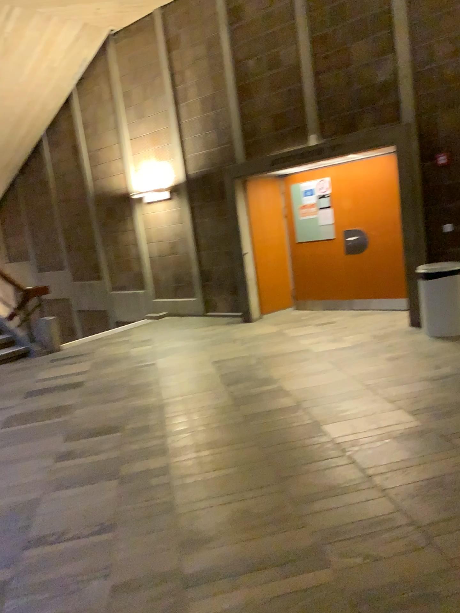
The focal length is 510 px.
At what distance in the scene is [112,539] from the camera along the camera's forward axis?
8.16ft

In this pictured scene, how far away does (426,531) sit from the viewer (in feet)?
7.37

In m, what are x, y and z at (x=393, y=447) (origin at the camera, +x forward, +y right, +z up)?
(3.06, 0.99, -0.89)

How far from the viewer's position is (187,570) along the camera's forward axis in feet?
7.20

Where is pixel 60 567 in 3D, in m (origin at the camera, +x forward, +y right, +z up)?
(2.31, -0.77, -1.22)

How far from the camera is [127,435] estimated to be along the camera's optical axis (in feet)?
12.3

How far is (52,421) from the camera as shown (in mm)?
4250

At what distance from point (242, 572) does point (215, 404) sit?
206 cm

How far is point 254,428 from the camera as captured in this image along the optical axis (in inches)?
142

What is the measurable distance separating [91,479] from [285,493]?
1241 mm

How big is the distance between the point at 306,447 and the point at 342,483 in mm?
494

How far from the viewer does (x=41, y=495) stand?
3.01 m

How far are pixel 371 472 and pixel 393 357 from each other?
7.36 feet

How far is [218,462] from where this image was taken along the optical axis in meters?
3.16

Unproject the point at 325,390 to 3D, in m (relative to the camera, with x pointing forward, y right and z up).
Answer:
(4.20, 0.80, -0.75)

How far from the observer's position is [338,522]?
2.39 meters
